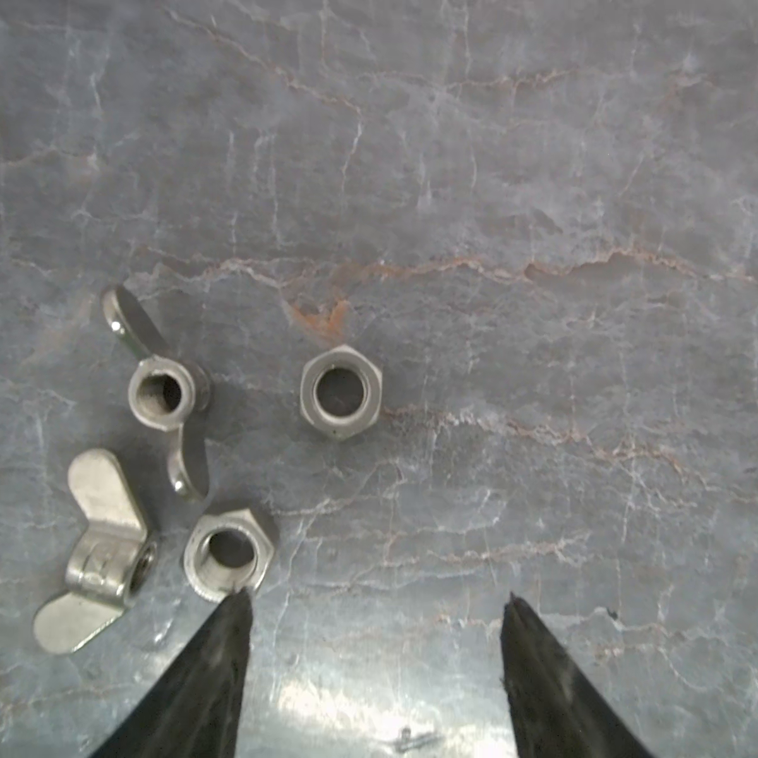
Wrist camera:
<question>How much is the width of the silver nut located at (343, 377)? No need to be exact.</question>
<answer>For the silver nut located at (343, 377), the width is 2cm.</answer>
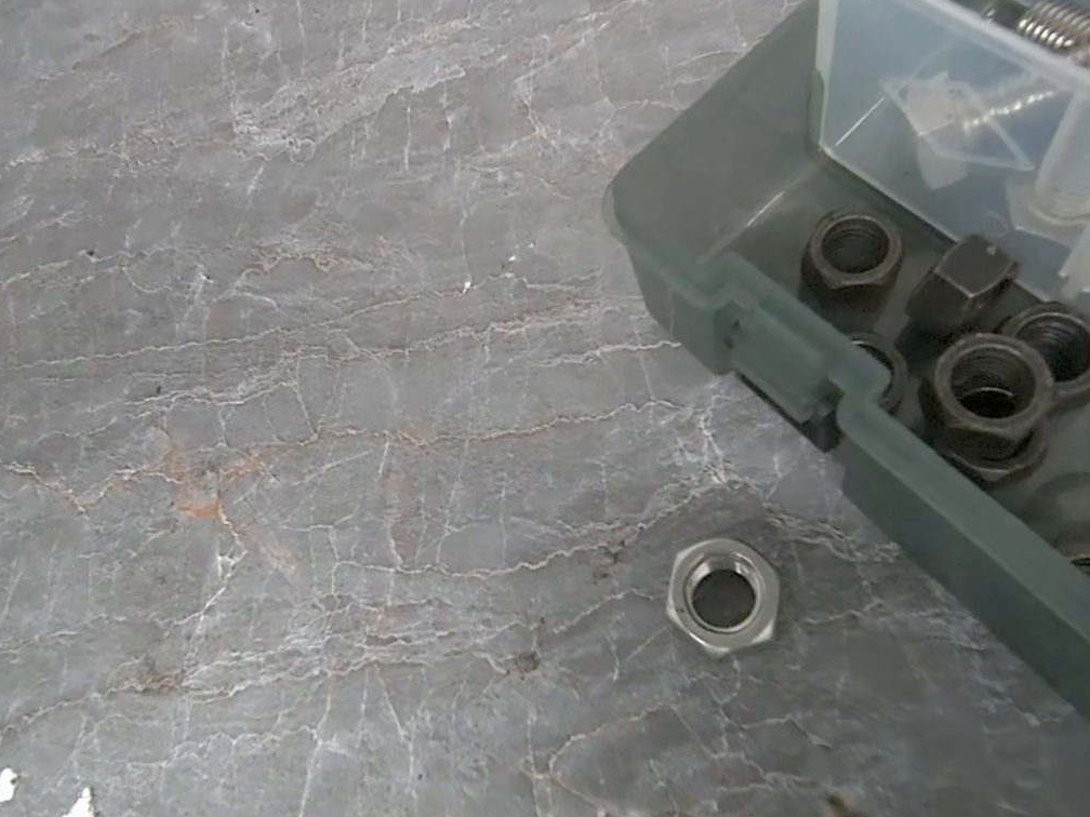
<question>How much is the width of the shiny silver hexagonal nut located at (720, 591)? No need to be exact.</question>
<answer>For the shiny silver hexagonal nut located at (720, 591), the width is 2cm.</answer>
